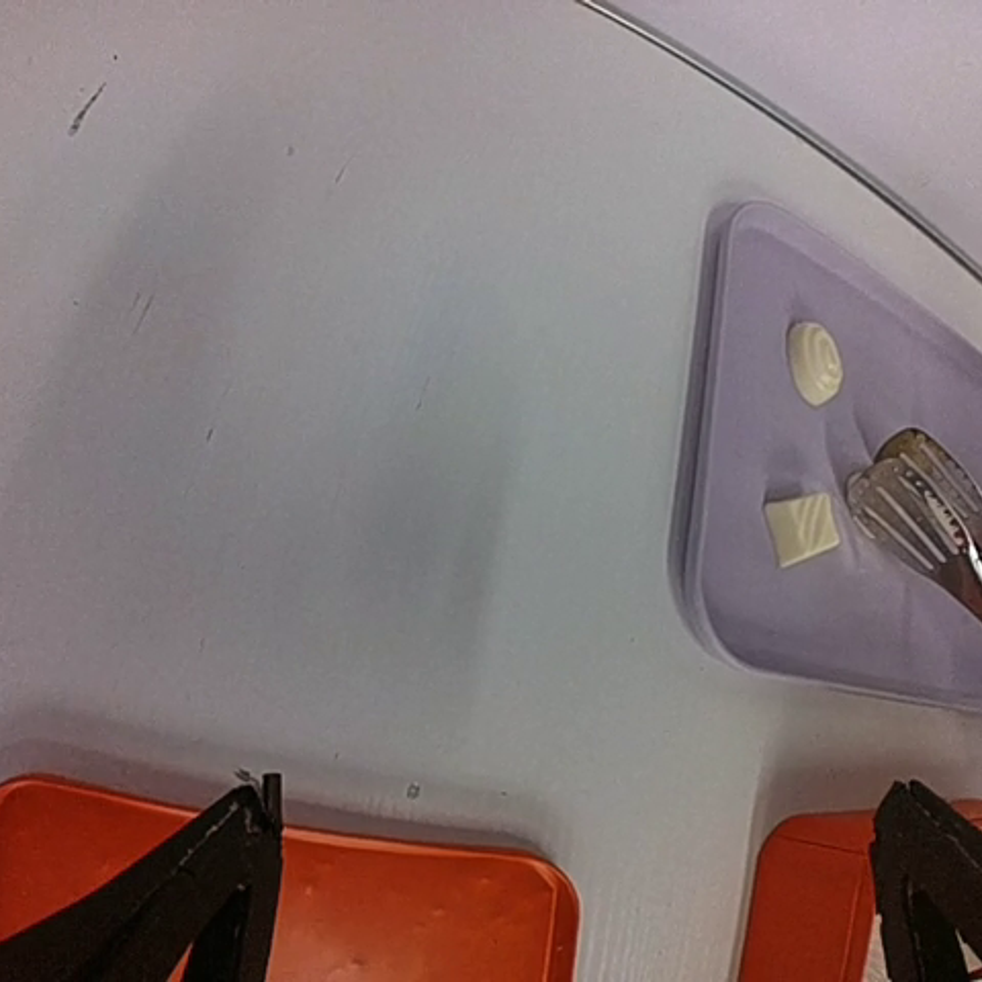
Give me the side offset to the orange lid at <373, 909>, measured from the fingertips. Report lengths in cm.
It comes to 6.1 cm left.
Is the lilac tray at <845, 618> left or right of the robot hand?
My answer: right.
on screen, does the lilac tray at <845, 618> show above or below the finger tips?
In the 2D image, the lilac tray at <845, 618> is above the finger tips.
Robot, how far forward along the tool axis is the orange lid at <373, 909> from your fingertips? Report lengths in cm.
Still 4.1 cm.
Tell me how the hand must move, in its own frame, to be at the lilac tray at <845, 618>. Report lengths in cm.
The gripper should go 11.8 cm right, 9.1 cm down and 17.4 cm forward.
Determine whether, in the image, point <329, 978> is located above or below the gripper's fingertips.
Point <329, 978> appears below the gripper's fingertips in the image.
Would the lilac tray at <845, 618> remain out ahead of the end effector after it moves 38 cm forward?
no
